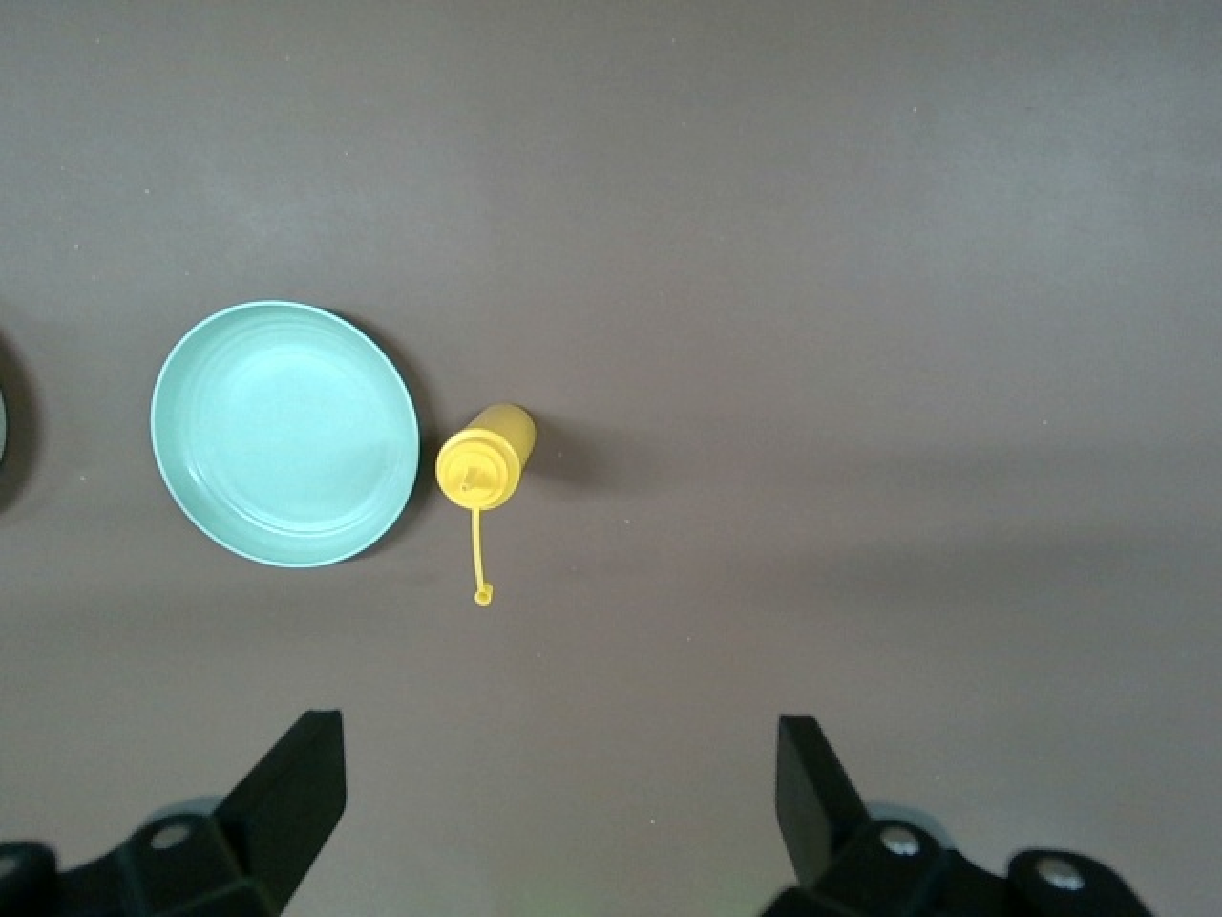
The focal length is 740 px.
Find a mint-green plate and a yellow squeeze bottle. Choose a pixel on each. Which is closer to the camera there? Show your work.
Mint-green plate: at (287, 434), depth: about 55.7 cm
Yellow squeeze bottle: at (482, 459), depth: about 41.1 cm
Comparison: 41.1 < 55.7
Closer: yellow squeeze bottle
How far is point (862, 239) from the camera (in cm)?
52.1
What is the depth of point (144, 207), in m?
0.531
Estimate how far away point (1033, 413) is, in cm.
54.5
